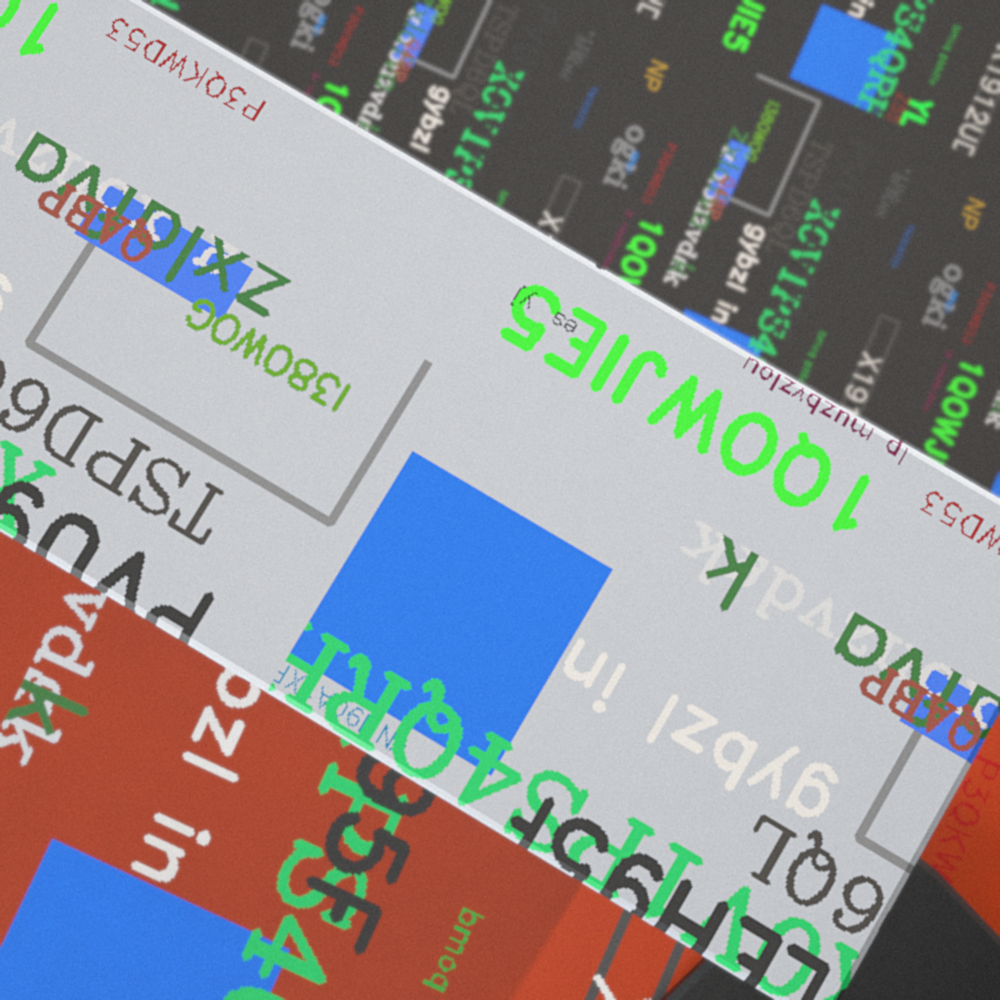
Question: How far off is the surface at x=483, y=207 from whoever took this picture, in centimeters?
Answer: 18.4 cm.

Question: Camera-to-surface at x=600, y=506 range, in centimeters?
Answer: 18.0 cm.

Question: For the log: distance between the surface at x=244, y=118 and the surface at x=697, y=303, in centimeters?
Answer: 103.4 cm.

